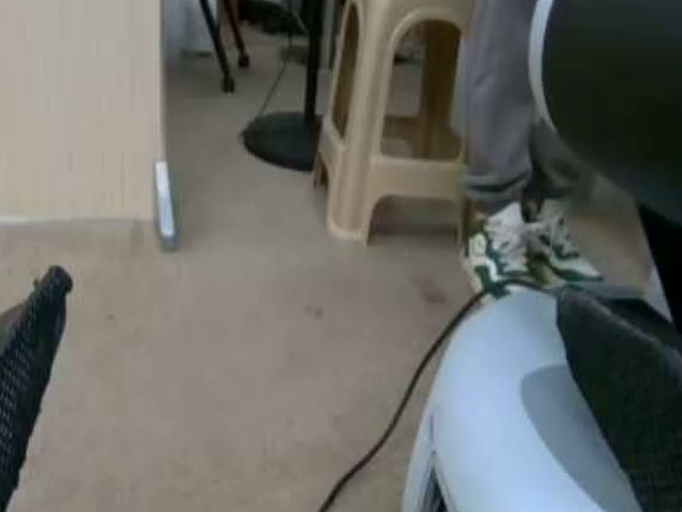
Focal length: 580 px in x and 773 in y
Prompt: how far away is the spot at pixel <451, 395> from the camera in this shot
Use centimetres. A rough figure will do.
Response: ~55 centimetres

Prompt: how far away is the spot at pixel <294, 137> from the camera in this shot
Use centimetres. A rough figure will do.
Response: ~173 centimetres

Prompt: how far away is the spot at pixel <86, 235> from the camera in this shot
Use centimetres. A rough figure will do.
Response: ~115 centimetres

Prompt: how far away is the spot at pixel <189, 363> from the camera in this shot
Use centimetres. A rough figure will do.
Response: ~89 centimetres

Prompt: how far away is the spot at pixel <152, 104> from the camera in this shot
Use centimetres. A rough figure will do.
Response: ~119 centimetres

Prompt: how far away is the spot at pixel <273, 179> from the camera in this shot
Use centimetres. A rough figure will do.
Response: ~154 centimetres

